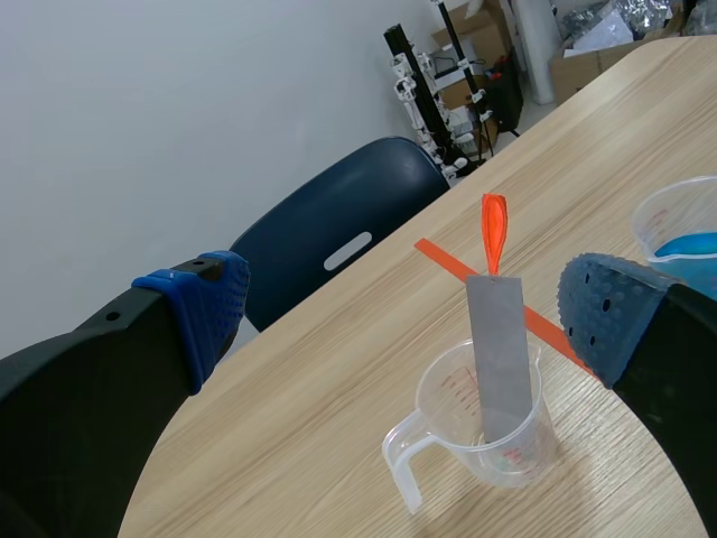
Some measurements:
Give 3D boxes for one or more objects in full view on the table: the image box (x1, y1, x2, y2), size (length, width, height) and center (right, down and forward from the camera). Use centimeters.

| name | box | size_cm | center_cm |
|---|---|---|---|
| clear plastic measuring cup | [383, 341, 557, 513] | [11.8, 9.1, 8.6] | [8.8, 13.3, 32.4] |

